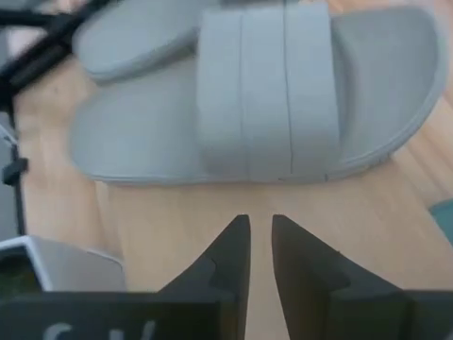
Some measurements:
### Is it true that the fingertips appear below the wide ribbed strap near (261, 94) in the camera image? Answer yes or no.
yes

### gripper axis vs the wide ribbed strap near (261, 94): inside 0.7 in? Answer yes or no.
no

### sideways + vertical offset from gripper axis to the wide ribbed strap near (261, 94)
0.1 in to the right / 1.5 in up

